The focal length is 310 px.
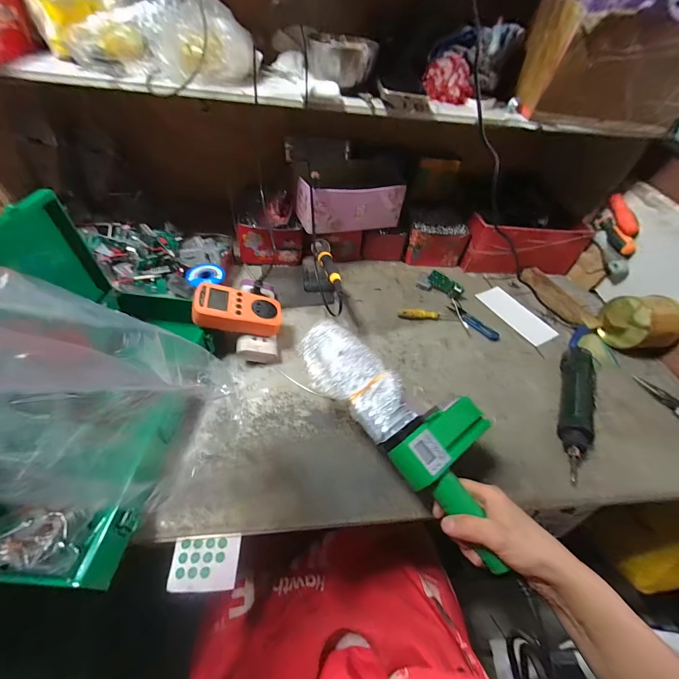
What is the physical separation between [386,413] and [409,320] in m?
0.287

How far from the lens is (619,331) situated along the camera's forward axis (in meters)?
0.629

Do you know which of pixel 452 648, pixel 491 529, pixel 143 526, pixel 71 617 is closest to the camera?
pixel 491 529

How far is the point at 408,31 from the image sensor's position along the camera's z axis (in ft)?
1.707

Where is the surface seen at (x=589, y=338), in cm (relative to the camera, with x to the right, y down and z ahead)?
(48.1, -0.2, 59.3)

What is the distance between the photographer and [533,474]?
41.8 centimetres

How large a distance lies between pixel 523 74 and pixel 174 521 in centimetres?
80.2

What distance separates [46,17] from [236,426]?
0.609 metres

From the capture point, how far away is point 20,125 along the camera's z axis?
22.31 inches

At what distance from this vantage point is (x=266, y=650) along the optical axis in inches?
15.48

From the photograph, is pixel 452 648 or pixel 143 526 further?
pixel 452 648

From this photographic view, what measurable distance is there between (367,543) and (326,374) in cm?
36.1

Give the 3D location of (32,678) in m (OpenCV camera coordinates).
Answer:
(-0.740, 0.818, 0.743)

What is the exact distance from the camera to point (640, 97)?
0.486 m

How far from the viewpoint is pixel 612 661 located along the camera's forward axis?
0.850ft

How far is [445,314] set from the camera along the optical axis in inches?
23.79

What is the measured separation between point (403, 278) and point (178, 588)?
0.604 m

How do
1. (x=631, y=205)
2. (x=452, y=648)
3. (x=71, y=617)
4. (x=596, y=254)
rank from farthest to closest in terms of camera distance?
1. (x=71, y=617)
2. (x=596, y=254)
3. (x=631, y=205)
4. (x=452, y=648)

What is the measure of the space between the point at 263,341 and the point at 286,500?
9.15 inches

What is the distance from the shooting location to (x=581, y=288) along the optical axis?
688mm

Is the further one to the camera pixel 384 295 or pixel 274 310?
pixel 384 295

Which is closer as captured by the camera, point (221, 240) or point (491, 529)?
point (491, 529)

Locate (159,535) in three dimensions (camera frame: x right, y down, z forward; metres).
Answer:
(-0.198, 0.216, 0.339)
